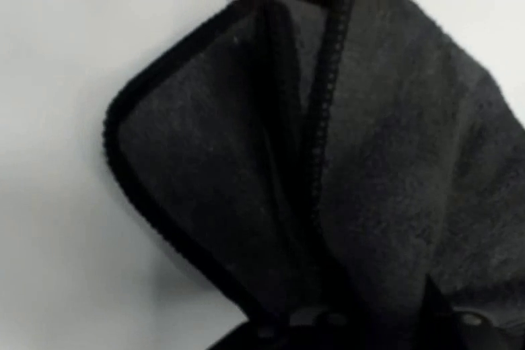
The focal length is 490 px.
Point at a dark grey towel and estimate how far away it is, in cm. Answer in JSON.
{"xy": [430, 196], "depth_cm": 13.5}
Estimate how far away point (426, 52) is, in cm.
14.2
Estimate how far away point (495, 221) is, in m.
0.156
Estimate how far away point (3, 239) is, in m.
0.159
